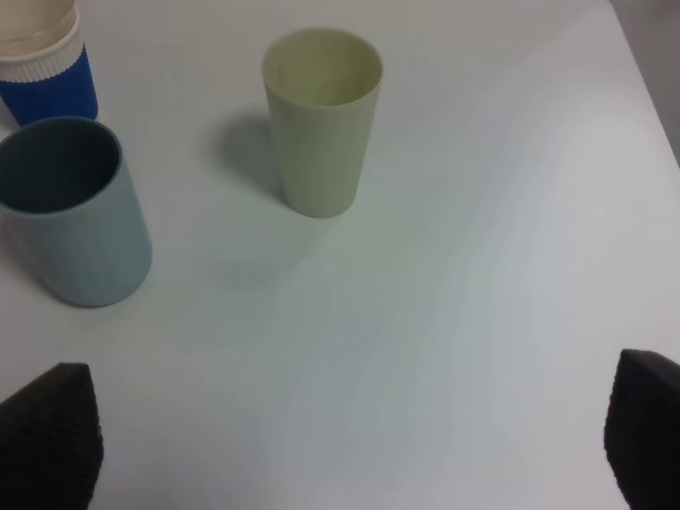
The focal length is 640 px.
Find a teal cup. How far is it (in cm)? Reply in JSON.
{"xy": [74, 213], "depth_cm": 31.8}
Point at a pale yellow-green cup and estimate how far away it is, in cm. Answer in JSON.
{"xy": [321, 121], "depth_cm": 35.9}
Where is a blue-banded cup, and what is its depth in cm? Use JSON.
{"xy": [43, 64], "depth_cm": 41.3}
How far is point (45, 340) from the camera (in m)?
0.380
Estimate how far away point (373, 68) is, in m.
0.385
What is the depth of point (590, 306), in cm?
40.9
